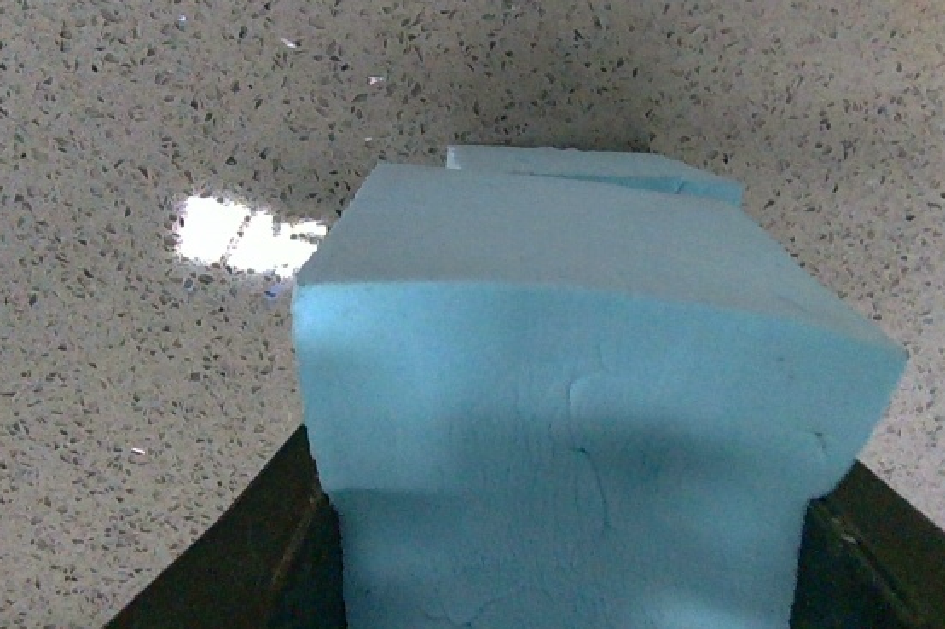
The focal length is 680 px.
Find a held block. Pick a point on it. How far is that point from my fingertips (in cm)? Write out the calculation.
Where the fingertips would meet: at (547, 377), depth ~ 10.2 cm
Held block: at (591, 399), depth ~ 6.7 cm
Ahead = object depth - fingertip depth = 6.7 - 10.2 = -3.5 cm
Right of the fingertips ~ 0.1 cm
Down from the fingertips ~ -0.4 cm
Straight-line distance = sqrt(ahead**2 + right**2 + down**2) = sqrt((-3.5)**2 + 0.1**2 + (-0.4)**2) = 3.5 cm
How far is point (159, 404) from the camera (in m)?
0.197
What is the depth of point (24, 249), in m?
0.183
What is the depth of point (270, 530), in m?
0.065
